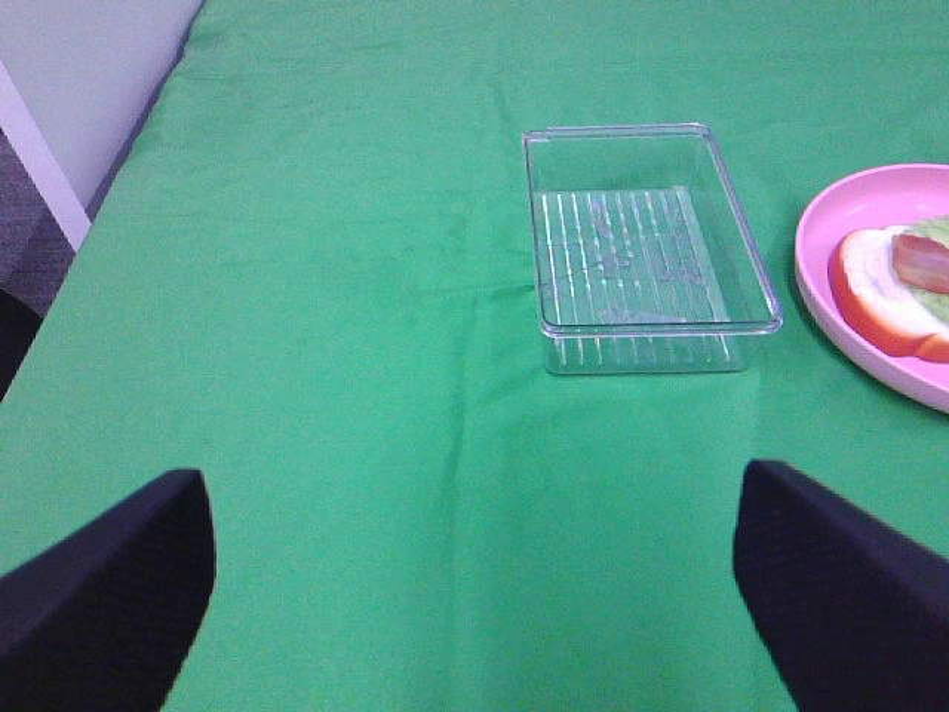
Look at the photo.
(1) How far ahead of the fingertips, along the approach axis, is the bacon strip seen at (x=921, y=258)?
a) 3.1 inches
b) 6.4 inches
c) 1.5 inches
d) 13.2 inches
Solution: d
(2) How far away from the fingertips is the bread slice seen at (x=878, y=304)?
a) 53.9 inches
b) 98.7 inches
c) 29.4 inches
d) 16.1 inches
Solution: d
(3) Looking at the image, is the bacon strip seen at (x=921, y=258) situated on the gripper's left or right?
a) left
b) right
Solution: b
